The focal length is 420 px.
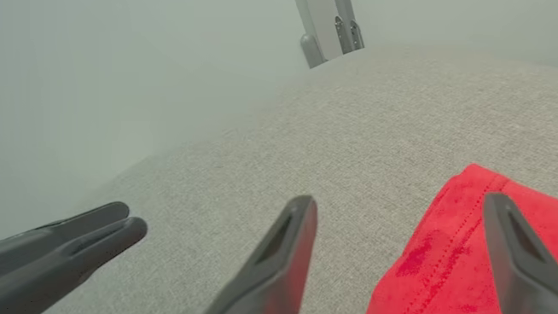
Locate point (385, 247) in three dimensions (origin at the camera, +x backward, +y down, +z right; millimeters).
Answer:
(-241, 54, 62)

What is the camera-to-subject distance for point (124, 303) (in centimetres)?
31.8

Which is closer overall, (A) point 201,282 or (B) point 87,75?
(A) point 201,282

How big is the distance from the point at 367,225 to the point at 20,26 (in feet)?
2.491

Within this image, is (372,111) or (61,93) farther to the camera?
(61,93)

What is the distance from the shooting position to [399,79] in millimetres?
423

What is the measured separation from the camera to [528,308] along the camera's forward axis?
0.227 ft

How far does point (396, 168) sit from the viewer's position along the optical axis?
297 millimetres

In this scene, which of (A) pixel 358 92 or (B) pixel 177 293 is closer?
(B) pixel 177 293

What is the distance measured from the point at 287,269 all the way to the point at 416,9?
87.6 centimetres

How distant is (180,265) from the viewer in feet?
1.039

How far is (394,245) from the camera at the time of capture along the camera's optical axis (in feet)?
0.785

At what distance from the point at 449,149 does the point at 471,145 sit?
0.053ft

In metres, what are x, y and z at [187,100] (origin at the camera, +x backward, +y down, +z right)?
(-0.963, -0.118, -0.185)

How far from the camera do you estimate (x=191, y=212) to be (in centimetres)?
36.3

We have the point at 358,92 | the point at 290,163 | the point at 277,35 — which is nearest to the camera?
the point at 290,163

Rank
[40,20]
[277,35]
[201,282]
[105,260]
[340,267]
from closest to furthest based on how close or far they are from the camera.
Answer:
[105,260]
[340,267]
[201,282]
[40,20]
[277,35]

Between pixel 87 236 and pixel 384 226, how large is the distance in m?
0.154

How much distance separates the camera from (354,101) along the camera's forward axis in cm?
41.4

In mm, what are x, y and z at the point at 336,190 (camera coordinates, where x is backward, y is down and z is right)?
(-304, 24, 41)

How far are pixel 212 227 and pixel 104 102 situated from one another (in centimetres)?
64.7

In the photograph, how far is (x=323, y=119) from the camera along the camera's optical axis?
0.405m

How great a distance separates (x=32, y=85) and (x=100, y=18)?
16.3cm
